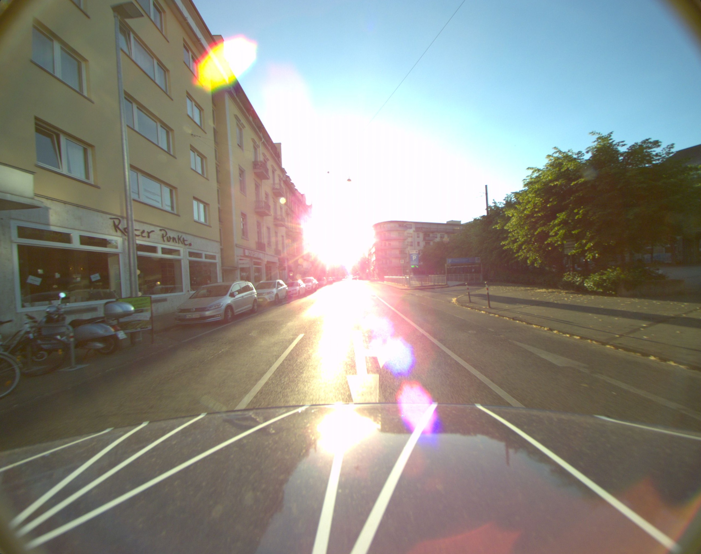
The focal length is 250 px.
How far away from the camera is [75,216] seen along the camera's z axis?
27.6 ft

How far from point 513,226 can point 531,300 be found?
6655mm

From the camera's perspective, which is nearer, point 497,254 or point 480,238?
point 497,254

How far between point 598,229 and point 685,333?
7.22m

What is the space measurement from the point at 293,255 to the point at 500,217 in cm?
2842

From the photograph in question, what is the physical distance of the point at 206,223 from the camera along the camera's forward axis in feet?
54.9

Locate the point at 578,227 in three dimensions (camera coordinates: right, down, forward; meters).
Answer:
(10.89, -2.53, 11.86)

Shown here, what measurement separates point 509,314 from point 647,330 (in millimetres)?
3373

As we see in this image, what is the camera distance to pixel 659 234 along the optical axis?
999 centimetres

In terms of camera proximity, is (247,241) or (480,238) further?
(480,238)

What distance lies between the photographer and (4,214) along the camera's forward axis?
622 centimetres

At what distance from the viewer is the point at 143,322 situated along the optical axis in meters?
6.31

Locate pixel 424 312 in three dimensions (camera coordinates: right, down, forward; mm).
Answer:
(3073, 1362, 10441)

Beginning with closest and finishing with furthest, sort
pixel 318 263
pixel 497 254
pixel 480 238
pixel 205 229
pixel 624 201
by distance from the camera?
1. pixel 624 201
2. pixel 205 229
3. pixel 497 254
4. pixel 480 238
5. pixel 318 263

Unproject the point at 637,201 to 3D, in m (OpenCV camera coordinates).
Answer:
(13.49, -3.71, 11.63)

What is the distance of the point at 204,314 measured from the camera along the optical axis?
28.5 feet

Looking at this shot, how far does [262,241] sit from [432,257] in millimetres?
32098

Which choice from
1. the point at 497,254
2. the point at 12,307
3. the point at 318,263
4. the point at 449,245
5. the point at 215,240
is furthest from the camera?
the point at 318,263

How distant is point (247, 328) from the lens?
8793 millimetres

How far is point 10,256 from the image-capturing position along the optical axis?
6792mm

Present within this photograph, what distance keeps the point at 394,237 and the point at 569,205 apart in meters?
64.4

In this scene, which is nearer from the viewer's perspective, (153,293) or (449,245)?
(153,293)

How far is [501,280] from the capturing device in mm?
25599
